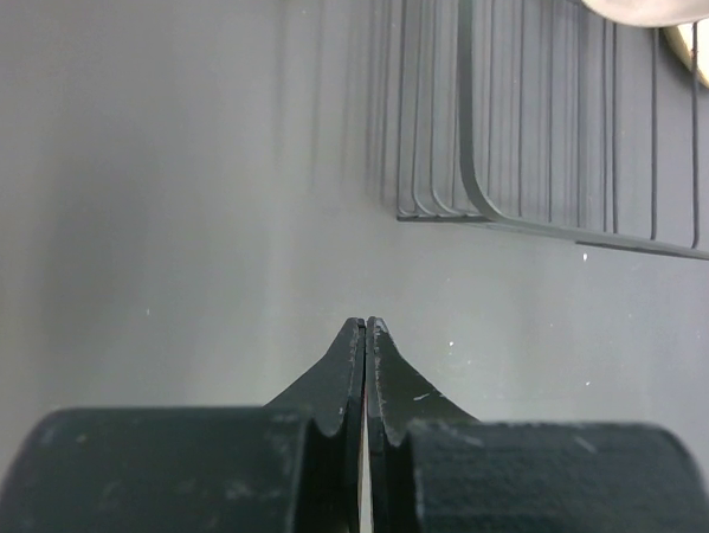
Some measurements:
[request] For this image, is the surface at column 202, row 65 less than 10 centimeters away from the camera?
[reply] No.
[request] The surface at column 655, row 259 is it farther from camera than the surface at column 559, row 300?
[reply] Yes.
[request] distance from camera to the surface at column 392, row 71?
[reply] It's roughly 31.2 centimeters from the lens.
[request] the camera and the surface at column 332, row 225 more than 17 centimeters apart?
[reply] Yes.
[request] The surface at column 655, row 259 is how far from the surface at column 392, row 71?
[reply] The distance is about 31.1 centimeters.
